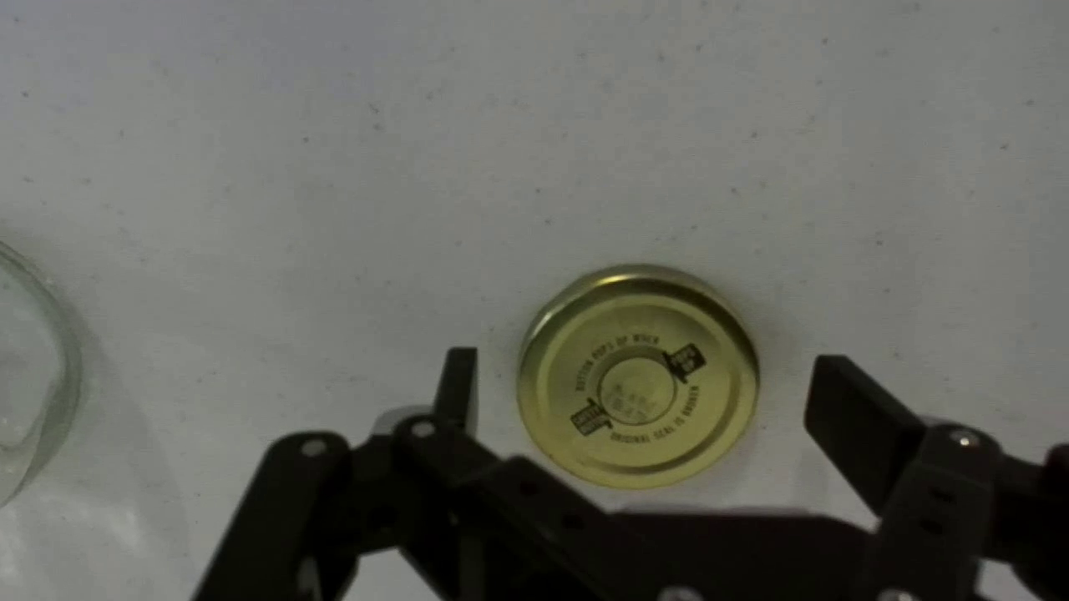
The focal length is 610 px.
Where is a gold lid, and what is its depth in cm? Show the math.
Position in the image: (640, 357)
Endpoints: (519, 376), (757, 376)
Span in pixels = 757 - 519 = 238 px
Real span ≈ 6.2 cm
Depth = focal length × real span / span in pixels = 610 × 6.2 / 238 = 15.9 cm
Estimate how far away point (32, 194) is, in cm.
15.8
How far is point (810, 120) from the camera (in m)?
0.144
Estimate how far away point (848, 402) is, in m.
0.141
